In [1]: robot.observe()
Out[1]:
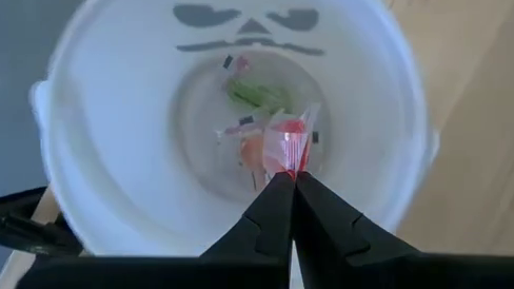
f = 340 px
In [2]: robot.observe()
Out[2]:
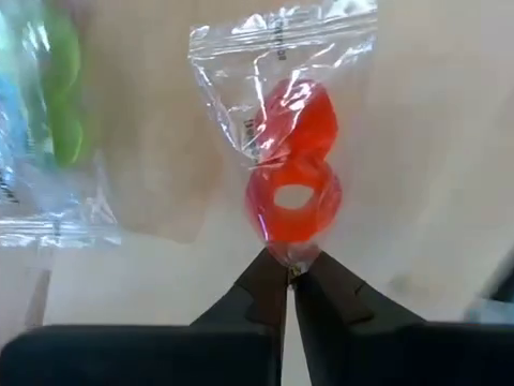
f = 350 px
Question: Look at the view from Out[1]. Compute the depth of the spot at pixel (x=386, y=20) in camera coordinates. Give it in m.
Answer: 0.128 meters.

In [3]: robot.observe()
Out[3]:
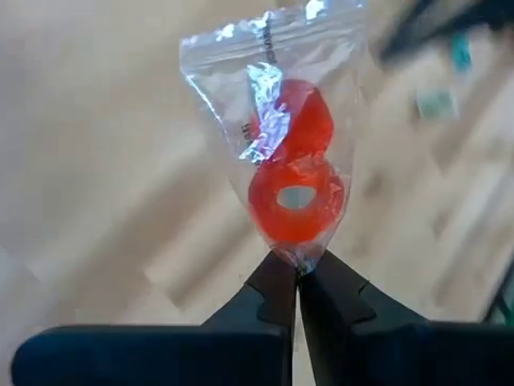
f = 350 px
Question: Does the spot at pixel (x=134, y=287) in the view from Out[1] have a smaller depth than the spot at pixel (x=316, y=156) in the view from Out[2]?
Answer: Yes.

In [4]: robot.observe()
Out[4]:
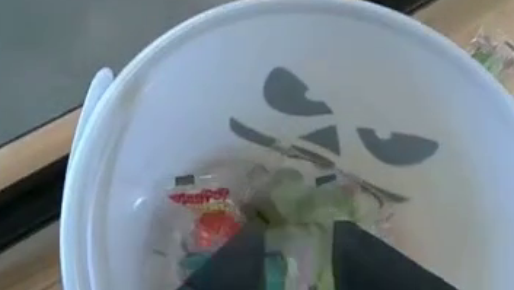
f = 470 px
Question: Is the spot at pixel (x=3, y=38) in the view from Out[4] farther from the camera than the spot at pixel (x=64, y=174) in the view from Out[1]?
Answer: Yes.

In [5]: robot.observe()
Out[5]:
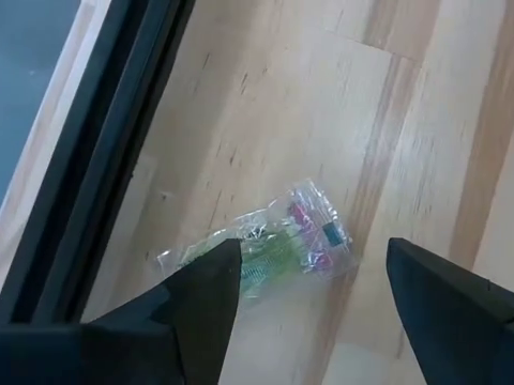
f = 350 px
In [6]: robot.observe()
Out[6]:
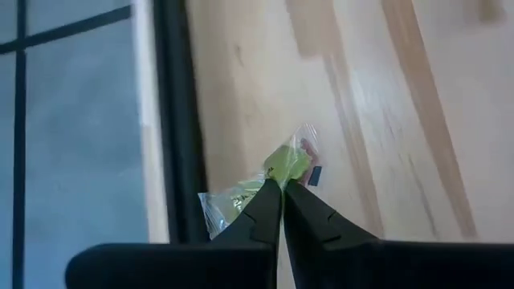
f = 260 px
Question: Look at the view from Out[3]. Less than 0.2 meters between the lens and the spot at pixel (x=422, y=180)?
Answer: No.

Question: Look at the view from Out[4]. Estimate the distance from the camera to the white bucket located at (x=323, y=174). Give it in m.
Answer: 0.225 meters.

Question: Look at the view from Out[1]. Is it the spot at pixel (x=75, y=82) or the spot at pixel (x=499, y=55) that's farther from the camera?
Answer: The spot at pixel (x=499, y=55).

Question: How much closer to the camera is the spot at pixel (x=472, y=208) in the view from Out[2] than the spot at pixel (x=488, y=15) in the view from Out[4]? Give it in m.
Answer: 0.181 meters.

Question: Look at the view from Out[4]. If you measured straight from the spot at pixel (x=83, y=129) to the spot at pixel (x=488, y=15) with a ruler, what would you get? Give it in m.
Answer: 0.294 meters.

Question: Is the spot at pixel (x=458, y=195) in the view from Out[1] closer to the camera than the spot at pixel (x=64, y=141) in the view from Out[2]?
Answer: No.

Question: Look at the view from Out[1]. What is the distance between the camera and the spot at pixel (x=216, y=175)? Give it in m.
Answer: 0.231 meters.

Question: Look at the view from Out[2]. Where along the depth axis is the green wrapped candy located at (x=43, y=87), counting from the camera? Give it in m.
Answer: 0.094 meters.

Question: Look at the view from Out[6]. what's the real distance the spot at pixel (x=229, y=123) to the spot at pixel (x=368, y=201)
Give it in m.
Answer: 0.091 meters.

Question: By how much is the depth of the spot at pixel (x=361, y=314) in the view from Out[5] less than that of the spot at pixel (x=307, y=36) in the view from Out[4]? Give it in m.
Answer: 0.033 meters.

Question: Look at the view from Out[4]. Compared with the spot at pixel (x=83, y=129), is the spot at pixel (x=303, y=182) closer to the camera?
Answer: No.

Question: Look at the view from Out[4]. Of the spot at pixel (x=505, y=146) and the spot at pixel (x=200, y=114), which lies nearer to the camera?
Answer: The spot at pixel (x=505, y=146).

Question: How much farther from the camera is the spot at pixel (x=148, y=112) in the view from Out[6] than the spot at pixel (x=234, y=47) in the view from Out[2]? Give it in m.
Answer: 0.063 meters.

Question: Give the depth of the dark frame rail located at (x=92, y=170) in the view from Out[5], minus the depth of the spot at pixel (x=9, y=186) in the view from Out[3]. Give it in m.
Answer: -0.097 meters.

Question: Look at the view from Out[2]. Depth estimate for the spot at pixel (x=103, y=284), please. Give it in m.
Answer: 0.125 meters.

